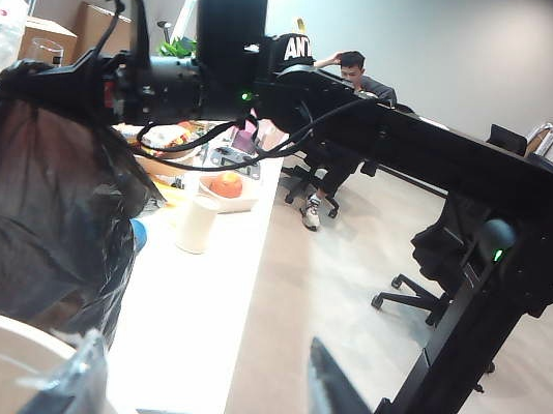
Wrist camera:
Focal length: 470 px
### Say whether the black garbage bag at (27, 194) is left of the gripper.
yes

### How far forward along the gripper's pointing direction does the black garbage bag at (27, 194) sit relative to the gripper's fingertips? Tell me briefly.
265 mm or so.

